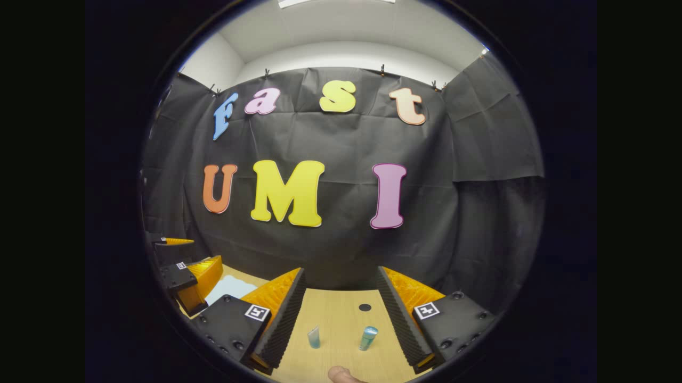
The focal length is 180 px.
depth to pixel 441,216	776 millimetres
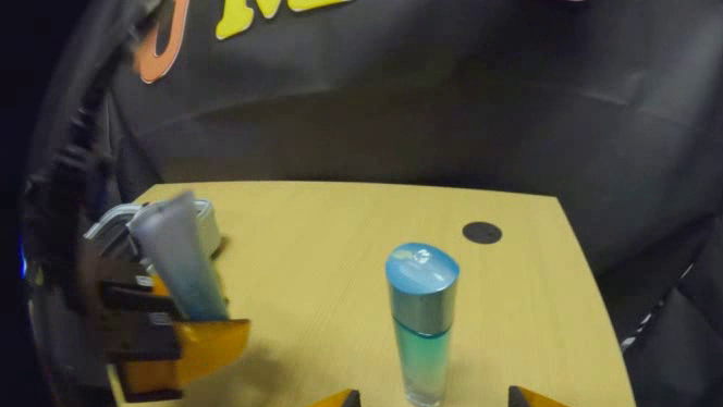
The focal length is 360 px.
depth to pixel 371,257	434 millimetres
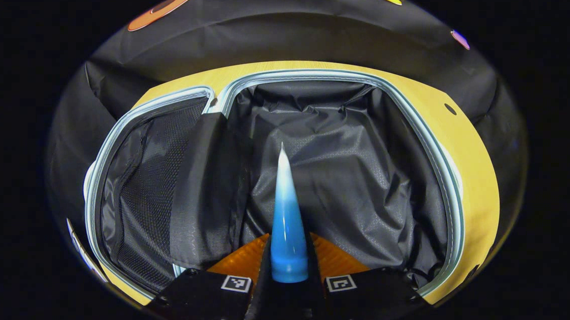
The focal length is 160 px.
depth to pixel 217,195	117 millimetres
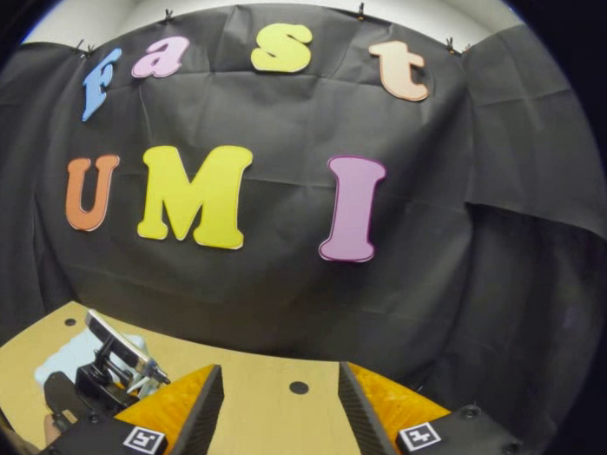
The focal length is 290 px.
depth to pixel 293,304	774 millimetres
